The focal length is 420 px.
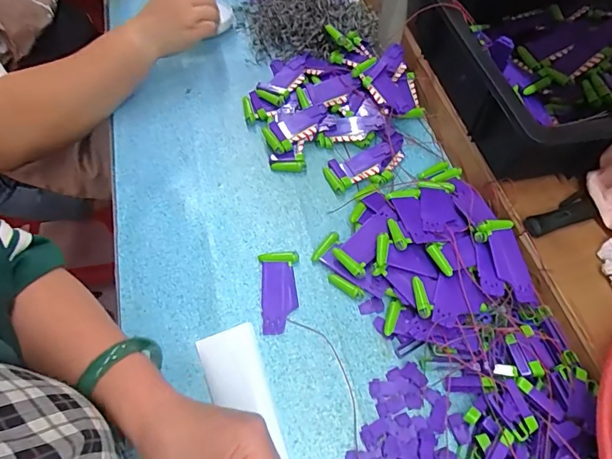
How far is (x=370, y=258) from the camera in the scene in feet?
1.488

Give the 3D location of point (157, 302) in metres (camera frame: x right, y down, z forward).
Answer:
(-0.155, 0.076, 0.452)

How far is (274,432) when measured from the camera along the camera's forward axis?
1.283ft

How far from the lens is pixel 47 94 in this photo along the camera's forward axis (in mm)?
522

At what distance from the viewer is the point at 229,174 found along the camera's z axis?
20.98 inches

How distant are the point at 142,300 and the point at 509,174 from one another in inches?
16.43

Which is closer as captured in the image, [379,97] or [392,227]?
[392,227]

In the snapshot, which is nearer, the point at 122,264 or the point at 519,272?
the point at 519,272

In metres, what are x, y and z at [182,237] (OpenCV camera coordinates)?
(-0.140, 0.009, 0.489)

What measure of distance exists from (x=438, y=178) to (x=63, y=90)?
0.472 metres

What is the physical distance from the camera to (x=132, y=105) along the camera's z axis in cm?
59.1

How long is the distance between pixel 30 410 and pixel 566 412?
417 millimetres

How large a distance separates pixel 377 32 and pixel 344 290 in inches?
16.57

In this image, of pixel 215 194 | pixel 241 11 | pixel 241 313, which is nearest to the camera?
pixel 241 313

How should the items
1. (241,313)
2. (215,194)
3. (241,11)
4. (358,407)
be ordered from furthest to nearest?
(241,11) > (215,194) > (241,313) > (358,407)

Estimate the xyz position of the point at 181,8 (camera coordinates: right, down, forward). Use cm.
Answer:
(-16.0, -28.6, 55.1)

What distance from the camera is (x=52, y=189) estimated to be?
0.761 m

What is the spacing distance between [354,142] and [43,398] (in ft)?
1.383

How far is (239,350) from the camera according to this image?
1.388 ft

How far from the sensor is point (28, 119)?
521 mm

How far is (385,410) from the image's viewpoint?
394 mm

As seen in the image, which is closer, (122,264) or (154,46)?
(122,264)

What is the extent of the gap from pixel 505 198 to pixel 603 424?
0.230m
